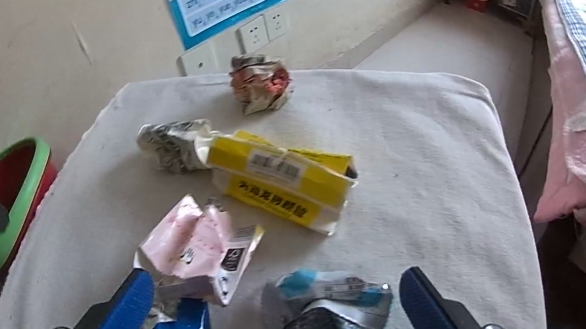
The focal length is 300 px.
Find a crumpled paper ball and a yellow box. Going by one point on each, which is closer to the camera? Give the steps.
Crumpled paper ball: at (260, 83), depth ≈ 30.6 cm
Yellow box: at (279, 181), depth ≈ 23.3 cm
Depths: 23.3 < 30.6
Answer: yellow box
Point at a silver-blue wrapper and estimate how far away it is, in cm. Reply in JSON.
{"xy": [329, 319], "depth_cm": 16.9}
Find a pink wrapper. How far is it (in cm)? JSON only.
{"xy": [196, 250], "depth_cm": 19.9}
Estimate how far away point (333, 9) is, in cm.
90.0
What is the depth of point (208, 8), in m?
0.59
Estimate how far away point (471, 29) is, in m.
1.33
